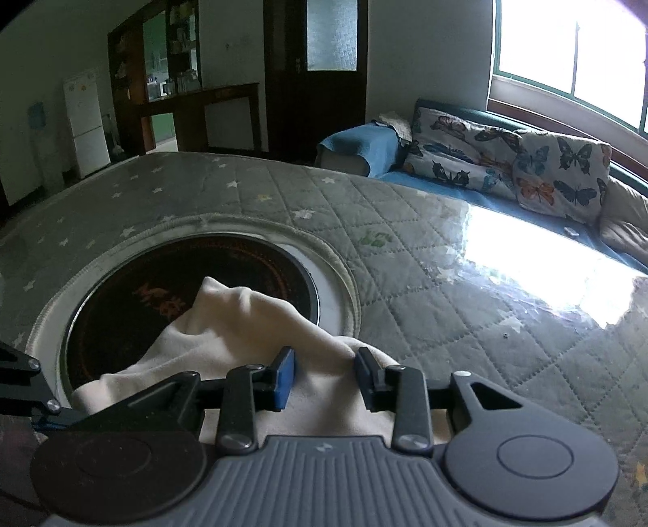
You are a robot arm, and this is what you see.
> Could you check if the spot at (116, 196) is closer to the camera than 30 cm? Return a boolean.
false
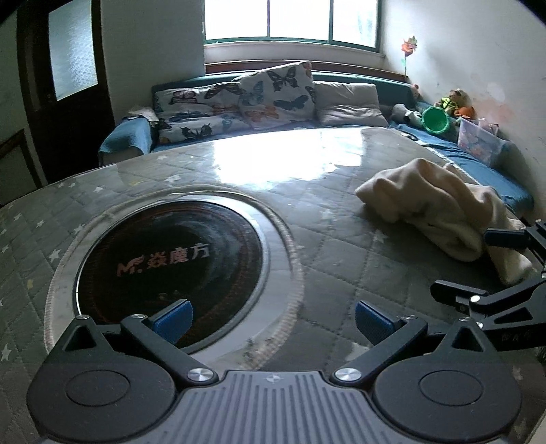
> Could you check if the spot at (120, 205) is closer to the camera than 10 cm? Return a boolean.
false
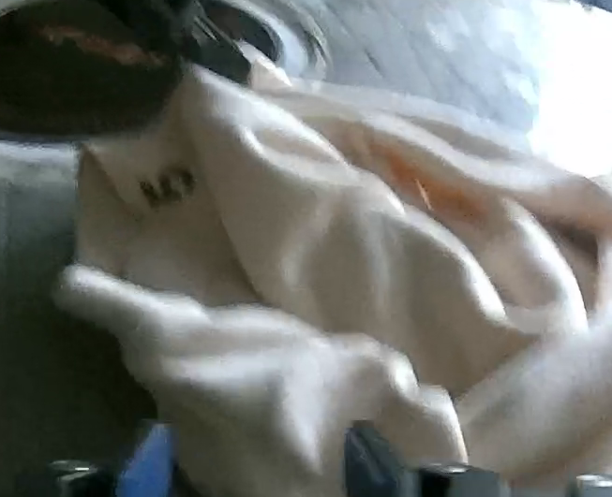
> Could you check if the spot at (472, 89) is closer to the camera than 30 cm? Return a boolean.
false
